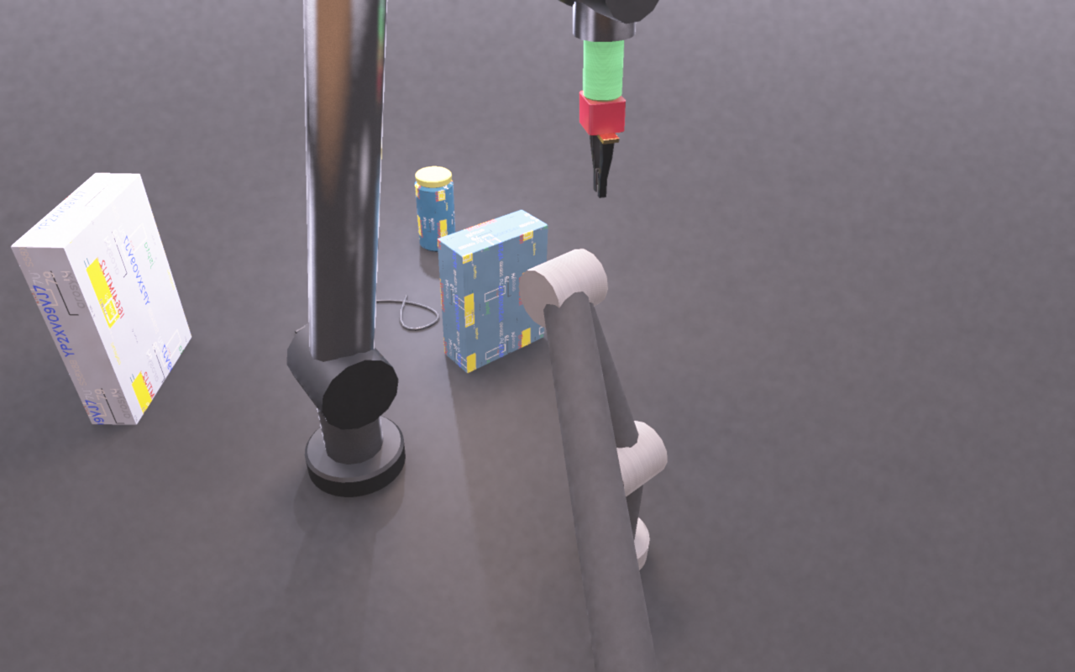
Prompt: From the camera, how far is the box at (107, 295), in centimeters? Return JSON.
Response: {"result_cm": 93.8}

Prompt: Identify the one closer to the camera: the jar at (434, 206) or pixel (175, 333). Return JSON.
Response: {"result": "pixel (175, 333)"}

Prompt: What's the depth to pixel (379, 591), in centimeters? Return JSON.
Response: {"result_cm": 81.2}

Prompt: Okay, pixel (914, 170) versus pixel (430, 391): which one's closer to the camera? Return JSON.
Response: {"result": "pixel (430, 391)"}

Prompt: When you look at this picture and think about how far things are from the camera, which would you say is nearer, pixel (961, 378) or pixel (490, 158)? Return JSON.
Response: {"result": "pixel (961, 378)"}

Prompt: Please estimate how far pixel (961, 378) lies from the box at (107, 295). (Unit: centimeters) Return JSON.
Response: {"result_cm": 124.0}

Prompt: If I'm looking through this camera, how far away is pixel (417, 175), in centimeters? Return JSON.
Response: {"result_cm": 134.6}

